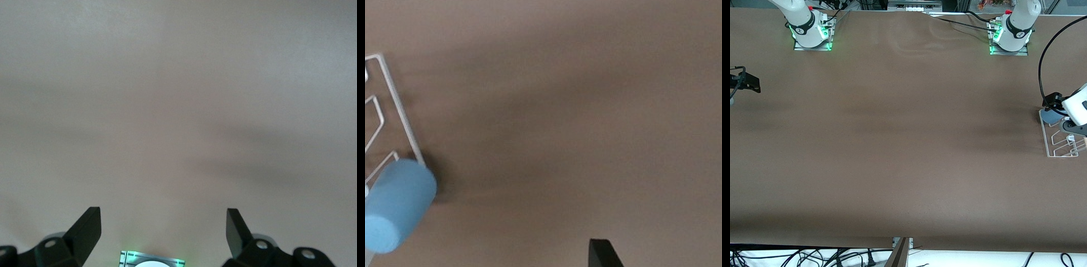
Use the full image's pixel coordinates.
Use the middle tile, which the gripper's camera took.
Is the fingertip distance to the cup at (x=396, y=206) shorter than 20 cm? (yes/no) No
